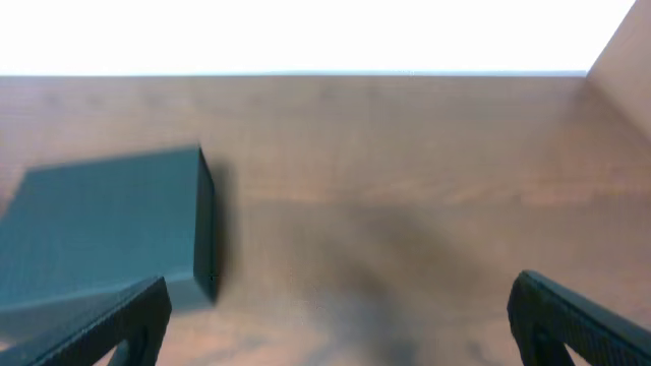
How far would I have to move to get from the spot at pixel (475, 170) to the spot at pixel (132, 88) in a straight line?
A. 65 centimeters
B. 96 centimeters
A. 65 centimeters
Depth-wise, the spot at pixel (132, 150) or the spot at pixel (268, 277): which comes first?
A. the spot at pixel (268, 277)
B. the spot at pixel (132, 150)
A. the spot at pixel (268, 277)
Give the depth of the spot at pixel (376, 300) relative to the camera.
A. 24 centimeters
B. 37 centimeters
B. 37 centimeters
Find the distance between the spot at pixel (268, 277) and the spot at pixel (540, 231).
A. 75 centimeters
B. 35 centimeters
B. 35 centimeters
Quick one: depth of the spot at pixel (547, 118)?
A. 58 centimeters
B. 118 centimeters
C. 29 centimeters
A. 58 centimeters
